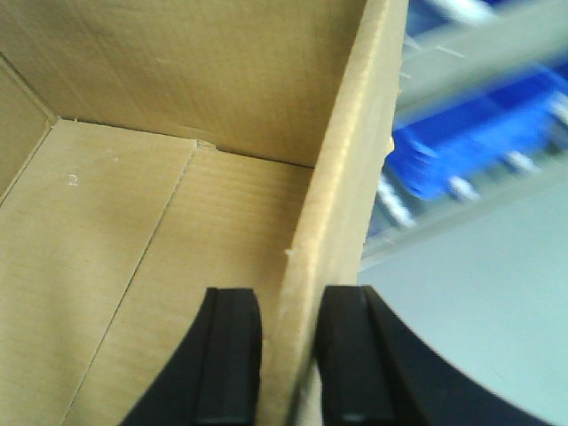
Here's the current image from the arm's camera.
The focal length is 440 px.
The distance from the camera to pixel column 548, row 238 is 117.3 cm.
The picture puts pixel column 54, row 88 at a depth of 36.4 cm.
Pixel column 185, row 293 lies at roughly 30.2 cm from the camera.
The estimated depth of pixel column 290, row 351 from the camera is 8.8 cm.
Between pixel column 508, row 365 and pixel column 279, row 365, the one that lies farther from the camera is pixel column 508, row 365.
